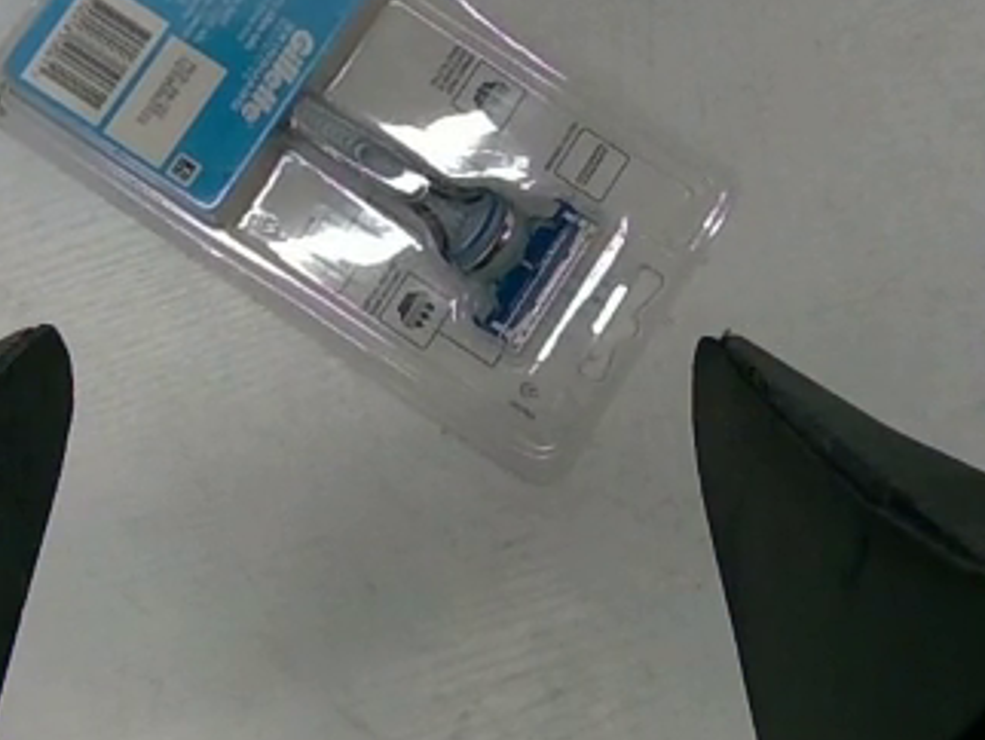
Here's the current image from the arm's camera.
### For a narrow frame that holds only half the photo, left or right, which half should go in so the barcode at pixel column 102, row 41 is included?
Left.

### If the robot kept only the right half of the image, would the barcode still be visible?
No.

